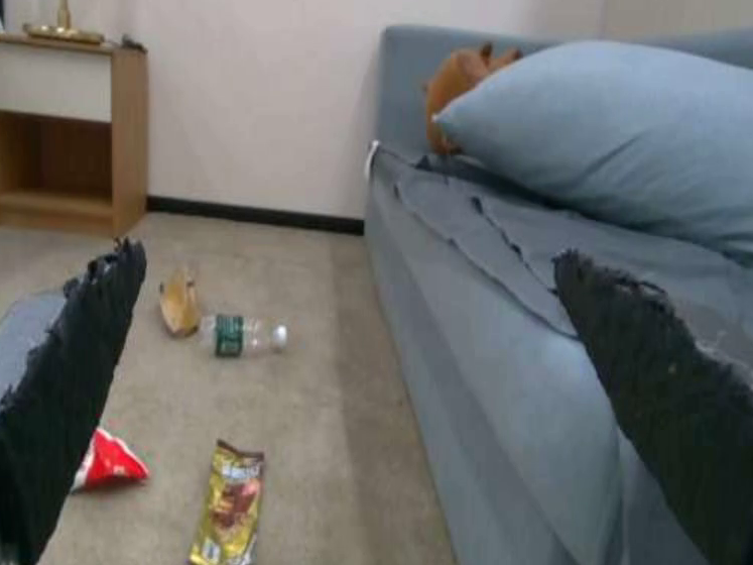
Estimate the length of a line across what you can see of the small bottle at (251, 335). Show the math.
Physical size ~ 19.6 cm
Opposite edges: (200, 335), (287, 335)
Apparent size = 287 - 200 = 87 px
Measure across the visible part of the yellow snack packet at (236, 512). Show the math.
Physical size ~ 7.3 cm
Opposite edges: (205, 505), (258, 517)
Apparent size = sqrt((258 - 205)**2 + (517 - 505)**2) = 54 px
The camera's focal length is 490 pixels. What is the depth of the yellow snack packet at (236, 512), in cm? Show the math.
Depth = focal length * physical size / apparent size = 490 * 7.3 / 54 = 66.2 cm
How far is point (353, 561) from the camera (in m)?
0.628
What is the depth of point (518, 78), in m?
0.870
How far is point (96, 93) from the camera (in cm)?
145.2
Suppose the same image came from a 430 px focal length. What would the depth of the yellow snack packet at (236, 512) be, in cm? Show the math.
Depth = focal length * physical size / apparent size = 430 * 7.3 / 54 = 58.1 cm
